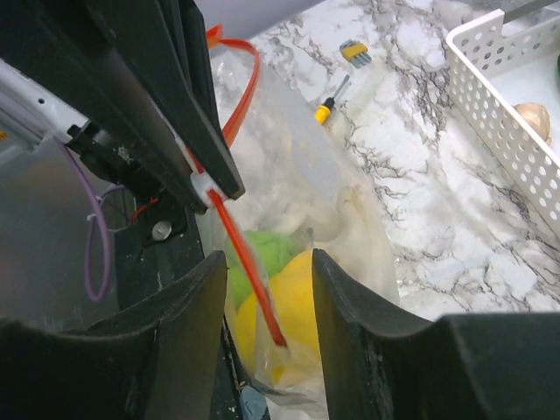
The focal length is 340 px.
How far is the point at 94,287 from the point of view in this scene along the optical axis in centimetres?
45.6

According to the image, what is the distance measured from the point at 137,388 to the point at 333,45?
571 millimetres

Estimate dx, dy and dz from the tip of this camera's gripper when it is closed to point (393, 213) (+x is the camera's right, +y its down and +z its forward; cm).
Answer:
(12.8, -1.7, 22.8)

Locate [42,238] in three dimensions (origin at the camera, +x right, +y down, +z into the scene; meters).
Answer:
(-0.377, 0.042, 0.534)

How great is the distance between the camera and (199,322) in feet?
0.31

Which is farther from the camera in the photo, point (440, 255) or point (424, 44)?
point (424, 44)

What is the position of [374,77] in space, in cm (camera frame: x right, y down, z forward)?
(12.9, -18.9, 48.0)

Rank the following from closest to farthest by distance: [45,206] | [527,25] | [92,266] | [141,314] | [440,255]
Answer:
[141,314], [440,255], [527,25], [92,266], [45,206]

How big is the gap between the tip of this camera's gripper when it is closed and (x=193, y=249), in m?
0.31

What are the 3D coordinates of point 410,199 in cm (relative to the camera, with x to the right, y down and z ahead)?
(14.2, -1.4, 37.8)

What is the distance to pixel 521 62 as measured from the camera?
0.41 meters

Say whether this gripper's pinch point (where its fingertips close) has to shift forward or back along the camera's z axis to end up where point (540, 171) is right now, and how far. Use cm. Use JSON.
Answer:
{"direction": "forward", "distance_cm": 14.6}

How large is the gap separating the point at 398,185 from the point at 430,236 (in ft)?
0.23

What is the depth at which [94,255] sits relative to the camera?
481mm

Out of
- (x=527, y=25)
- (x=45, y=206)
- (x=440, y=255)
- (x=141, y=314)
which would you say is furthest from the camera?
(x=45, y=206)

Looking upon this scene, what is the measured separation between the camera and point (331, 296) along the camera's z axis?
93 millimetres

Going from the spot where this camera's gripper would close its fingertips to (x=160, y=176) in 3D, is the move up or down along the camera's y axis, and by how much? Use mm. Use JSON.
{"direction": "up", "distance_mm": 31}

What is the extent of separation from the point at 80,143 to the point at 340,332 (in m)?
0.39

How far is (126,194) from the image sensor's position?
52.7 cm

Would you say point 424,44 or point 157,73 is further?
point 424,44

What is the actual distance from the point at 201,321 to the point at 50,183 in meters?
0.64

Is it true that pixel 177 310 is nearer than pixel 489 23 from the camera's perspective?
Yes

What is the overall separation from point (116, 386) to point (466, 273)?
0.34 meters

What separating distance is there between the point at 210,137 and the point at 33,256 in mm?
553

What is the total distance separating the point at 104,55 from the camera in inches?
3.71

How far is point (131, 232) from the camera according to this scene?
1.578 feet

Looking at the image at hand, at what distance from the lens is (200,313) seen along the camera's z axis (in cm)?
9.6
